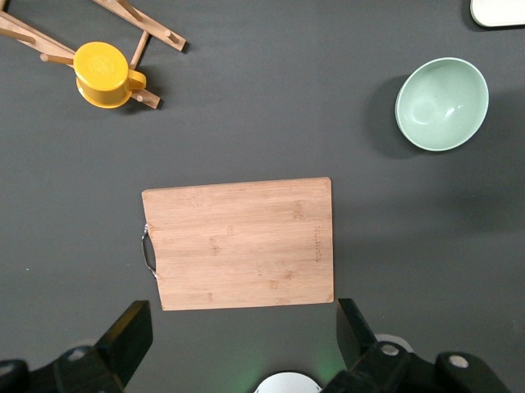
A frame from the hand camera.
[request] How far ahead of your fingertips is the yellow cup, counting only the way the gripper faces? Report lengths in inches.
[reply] 10.9
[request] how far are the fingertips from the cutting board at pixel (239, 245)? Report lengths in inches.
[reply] 16.2
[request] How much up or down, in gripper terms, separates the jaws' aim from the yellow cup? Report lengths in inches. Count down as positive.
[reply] -7.8
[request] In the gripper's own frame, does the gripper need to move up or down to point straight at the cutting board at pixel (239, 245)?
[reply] down
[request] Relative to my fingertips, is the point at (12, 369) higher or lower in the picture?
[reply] Lower
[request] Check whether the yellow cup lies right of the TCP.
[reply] Nope
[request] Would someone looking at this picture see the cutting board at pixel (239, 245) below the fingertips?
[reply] Nope
